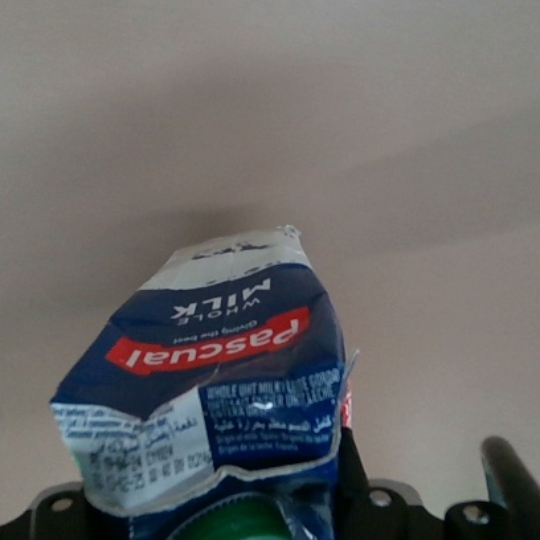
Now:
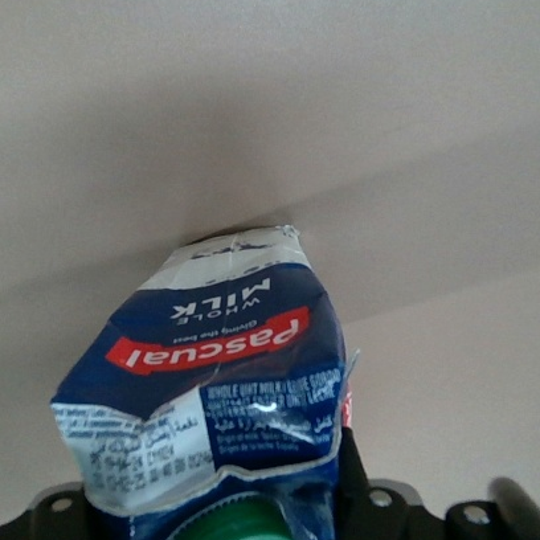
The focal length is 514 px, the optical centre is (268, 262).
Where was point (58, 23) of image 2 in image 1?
[264, 45]
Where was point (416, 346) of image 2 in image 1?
[487, 285]
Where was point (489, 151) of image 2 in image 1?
out of view
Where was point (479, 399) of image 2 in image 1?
[531, 329]
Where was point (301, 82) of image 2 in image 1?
[424, 90]
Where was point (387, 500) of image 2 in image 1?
on the gripper
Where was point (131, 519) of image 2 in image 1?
on the gripper
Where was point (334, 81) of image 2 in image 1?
[447, 89]
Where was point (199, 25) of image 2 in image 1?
[359, 49]
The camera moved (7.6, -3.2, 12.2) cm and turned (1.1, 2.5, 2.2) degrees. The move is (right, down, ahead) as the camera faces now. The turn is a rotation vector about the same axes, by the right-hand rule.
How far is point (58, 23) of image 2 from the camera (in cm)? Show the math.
Match in image 1: (264, 45)
Lens distortion: small
Corrected for the turn = (264, 45) rotated by (-1.1, -2.5, -2.2) degrees = (234, 57)
Disparity in x = 234 - 58 = 176 px
Pixels from centre = 234 - 268 = -34 px
Depth = (focal length * move right - pixels from centre * move ahead) / disparity = (514 * 7.6 - (-34) * 12.2) / 176 = (3906.4 - (-414.8)) / 176 = 4321.2 / 176 = 24.6 cm
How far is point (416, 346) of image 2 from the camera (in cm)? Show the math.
Match in image 1: (487, 285)
Lens distortion: small
Corrected for the turn = (487, 285) rotated by (-1.1, -2.5, -2.2) degrees = (462, 287)
Disparity in y = 287 - 346 = -59 px
Pixels from centre = 287 - 262 = 25 px
Depth = (focal length * move down - pixels from centre * move ahead) / disparity = (514 * (-3.2) - 25 * 12.2) / (-59) = (-1644.8 - 305) / (-59) = -1949.8 / (-59) = 33.0 cm
